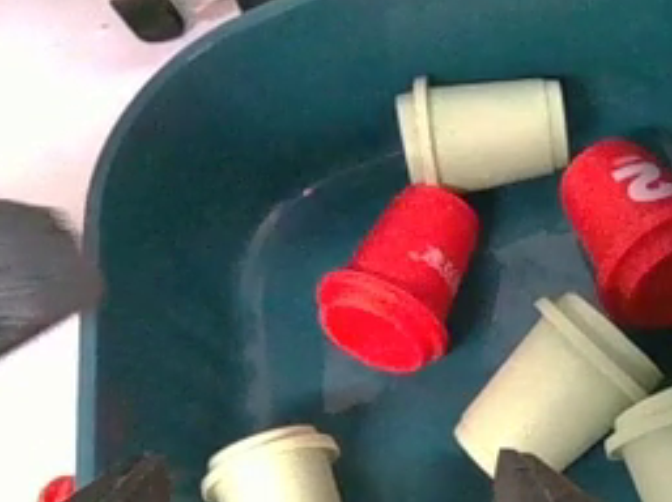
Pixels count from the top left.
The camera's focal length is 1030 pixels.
1. Determine whether the red pod near 383,304 is narrower than 70 millimetres.
yep
2. Please tell me how long the red pod near 383,304 is. [millimeters] Roughly is fine. Write numbers in words.
fifty-one millimetres
3. whats closer to the camera the red pod near 383,304 or the dark teal plastic storage basket near 244,179
the red pod
